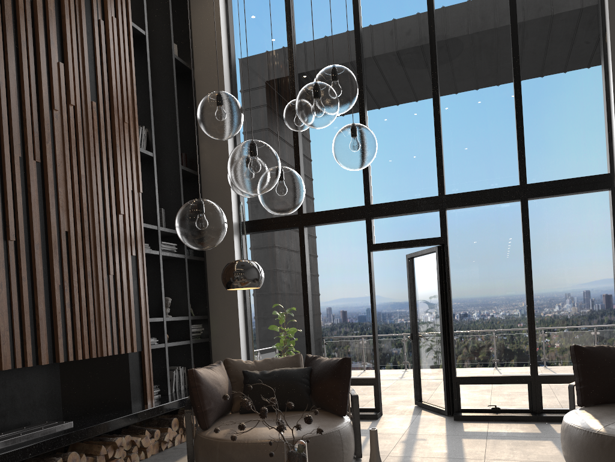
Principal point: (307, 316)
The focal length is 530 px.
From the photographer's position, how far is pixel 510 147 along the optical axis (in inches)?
227

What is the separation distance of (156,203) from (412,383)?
514 centimetres

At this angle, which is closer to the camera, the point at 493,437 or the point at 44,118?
the point at 44,118

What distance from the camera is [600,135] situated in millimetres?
5471

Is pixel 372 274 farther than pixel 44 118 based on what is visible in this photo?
Yes

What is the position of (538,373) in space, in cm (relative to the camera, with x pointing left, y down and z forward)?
(-252, 62, 574)

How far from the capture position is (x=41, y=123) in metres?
4.25

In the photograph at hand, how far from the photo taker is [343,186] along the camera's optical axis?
6439mm

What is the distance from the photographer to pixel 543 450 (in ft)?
14.6

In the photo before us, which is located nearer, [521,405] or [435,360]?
[521,405]

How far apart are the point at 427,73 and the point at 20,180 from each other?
14.7ft

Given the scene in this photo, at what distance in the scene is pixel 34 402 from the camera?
458 centimetres

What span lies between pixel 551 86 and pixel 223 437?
195 inches

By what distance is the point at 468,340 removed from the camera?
598 centimetres

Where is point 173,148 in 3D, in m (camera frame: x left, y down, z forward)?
(1.63, -2.04, 6.38)

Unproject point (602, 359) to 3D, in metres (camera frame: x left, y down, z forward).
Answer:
(-2.38, 0.34, 4.24)

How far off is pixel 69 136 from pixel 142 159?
144 centimetres

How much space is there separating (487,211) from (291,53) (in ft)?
10.2

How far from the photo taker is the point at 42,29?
431 centimetres

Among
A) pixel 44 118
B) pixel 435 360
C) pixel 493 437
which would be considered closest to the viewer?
pixel 44 118

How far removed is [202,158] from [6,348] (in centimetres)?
384

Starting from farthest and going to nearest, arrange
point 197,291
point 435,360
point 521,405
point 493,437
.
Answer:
point 197,291
point 435,360
point 521,405
point 493,437

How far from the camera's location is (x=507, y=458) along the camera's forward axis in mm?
4290
